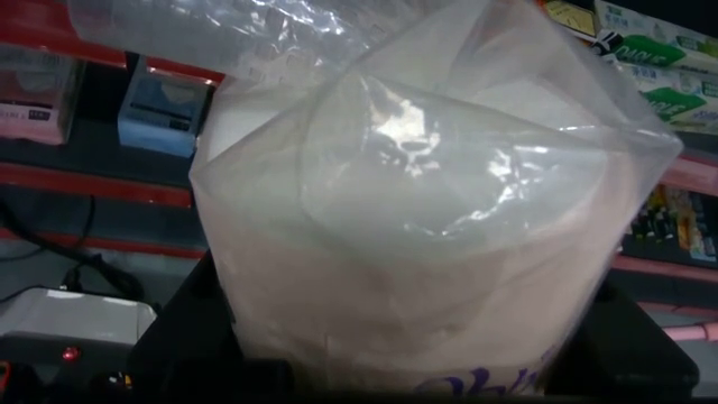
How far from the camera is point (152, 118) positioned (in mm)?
615

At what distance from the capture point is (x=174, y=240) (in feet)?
3.158

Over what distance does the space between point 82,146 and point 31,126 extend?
0.068 m

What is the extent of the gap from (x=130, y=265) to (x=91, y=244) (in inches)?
4.15

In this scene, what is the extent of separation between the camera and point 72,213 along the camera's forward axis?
90.9 centimetres

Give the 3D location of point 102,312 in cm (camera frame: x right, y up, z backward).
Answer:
(-55.5, -24.6, -79.0)

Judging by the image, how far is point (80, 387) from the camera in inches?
30.52

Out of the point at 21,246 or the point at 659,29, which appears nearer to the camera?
the point at 659,29

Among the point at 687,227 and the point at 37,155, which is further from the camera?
the point at 687,227

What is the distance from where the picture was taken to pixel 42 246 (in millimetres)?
889

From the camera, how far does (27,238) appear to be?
2.874 ft

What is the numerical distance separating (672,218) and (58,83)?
128.3 centimetres

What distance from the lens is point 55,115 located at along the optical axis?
57.9cm

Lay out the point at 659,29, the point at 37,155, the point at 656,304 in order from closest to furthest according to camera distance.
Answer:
the point at 659,29
the point at 37,155
the point at 656,304

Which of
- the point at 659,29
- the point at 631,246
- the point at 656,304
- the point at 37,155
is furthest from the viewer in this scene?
the point at 656,304

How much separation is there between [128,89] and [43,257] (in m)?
0.611

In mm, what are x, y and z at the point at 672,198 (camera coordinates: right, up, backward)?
(759, 3, -887)

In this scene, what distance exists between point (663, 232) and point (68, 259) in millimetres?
1445

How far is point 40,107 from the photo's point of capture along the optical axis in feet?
1.889

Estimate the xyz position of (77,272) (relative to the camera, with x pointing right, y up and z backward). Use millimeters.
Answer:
(-682, -177, -886)

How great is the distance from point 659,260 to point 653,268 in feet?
0.091

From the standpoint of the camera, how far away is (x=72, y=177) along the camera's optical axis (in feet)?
1.978

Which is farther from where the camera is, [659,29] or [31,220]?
[31,220]
